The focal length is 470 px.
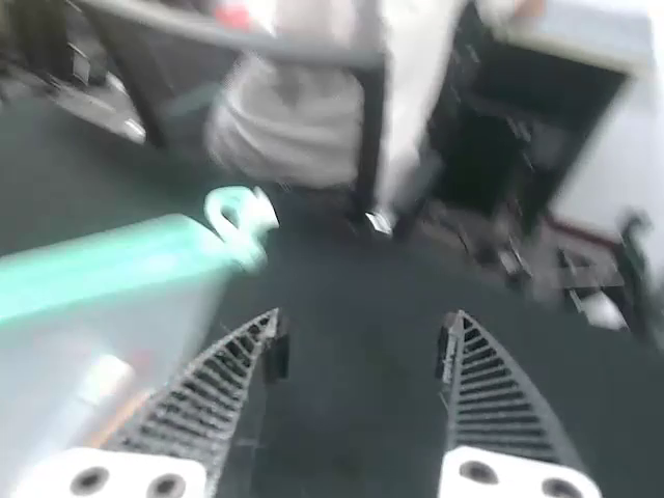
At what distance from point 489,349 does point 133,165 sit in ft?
1.727

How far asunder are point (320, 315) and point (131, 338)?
157 mm

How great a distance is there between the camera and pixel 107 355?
37.5cm

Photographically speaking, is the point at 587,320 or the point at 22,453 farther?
the point at 587,320

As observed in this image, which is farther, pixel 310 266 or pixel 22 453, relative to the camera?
pixel 310 266

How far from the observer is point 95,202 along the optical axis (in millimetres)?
501

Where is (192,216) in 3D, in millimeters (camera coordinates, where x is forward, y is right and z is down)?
(497, -141, -27)

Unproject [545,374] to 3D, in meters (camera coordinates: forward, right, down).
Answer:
(0.390, 0.181, 0.108)

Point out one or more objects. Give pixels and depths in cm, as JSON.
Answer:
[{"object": "pouch", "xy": [93, 301], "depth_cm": 41.1}, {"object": "strap", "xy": [238, 213], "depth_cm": 50.5}]

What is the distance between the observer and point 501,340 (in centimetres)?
41.0

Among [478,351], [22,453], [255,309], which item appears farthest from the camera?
[255,309]

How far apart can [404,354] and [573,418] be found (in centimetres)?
13.5

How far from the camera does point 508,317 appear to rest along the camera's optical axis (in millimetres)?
429

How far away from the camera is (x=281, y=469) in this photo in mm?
321

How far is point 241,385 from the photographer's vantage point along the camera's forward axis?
99 millimetres

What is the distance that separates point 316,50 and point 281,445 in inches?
13.24

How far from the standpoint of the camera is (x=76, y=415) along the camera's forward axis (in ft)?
1.111

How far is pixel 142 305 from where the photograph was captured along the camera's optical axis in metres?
0.411
